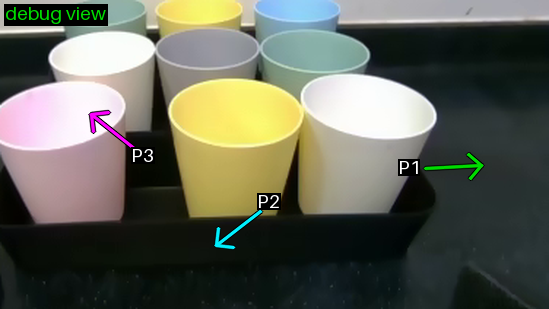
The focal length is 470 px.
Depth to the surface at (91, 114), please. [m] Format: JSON {"value_m": 0.288}
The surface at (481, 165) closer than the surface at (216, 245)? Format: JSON {"value": false}
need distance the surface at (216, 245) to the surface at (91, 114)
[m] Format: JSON {"value_m": 0.114}
